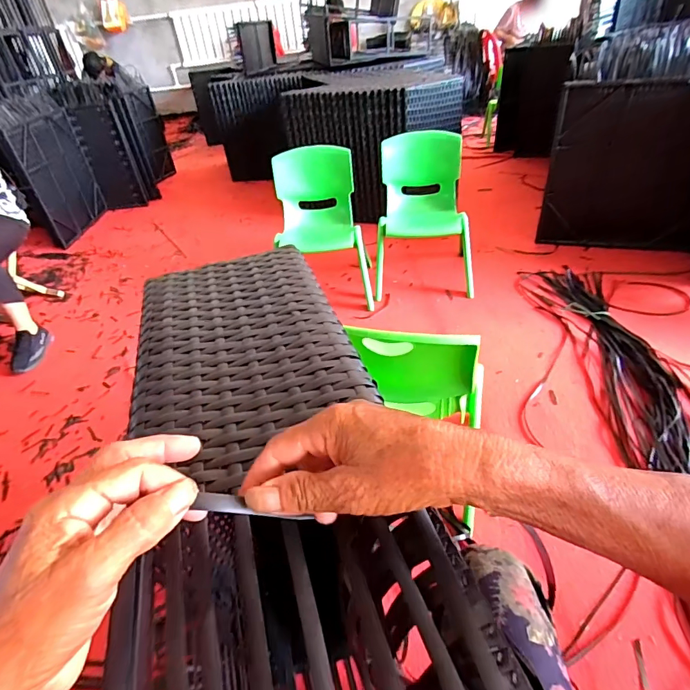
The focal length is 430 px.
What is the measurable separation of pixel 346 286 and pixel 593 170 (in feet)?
3.346

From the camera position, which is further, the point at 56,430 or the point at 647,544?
the point at 56,430

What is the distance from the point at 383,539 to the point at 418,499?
2.23 inches

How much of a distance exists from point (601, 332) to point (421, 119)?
118.0 centimetres

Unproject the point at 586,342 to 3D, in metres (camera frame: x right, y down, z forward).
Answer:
(0.748, -0.009, 1.331)

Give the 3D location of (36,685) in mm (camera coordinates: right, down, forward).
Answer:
(-117, 129, 163)

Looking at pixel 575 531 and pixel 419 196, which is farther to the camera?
pixel 419 196

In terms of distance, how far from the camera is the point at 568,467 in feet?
0.643

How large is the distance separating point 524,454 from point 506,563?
0.394 meters

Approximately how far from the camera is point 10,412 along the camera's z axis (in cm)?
136.8

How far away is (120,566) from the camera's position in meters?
0.182

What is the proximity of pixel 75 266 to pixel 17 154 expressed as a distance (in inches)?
22.63

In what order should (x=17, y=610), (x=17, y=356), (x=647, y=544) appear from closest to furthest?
(x=17, y=610) < (x=647, y=544) < (x=17, y=356)

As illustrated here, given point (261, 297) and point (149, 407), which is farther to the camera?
point (261, 297)

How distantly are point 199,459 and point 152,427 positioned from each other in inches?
2.18

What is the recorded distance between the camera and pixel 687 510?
187 mm

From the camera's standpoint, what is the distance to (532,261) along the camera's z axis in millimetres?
1761

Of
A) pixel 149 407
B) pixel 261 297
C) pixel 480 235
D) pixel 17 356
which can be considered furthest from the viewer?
pixel 480 235

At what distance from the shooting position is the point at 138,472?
0.698 ft

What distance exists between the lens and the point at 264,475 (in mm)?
238

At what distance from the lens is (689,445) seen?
1.008m

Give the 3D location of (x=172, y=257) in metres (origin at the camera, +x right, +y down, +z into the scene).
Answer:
(-0.868, -0.441, 2.160)

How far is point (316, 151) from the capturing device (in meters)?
1.529
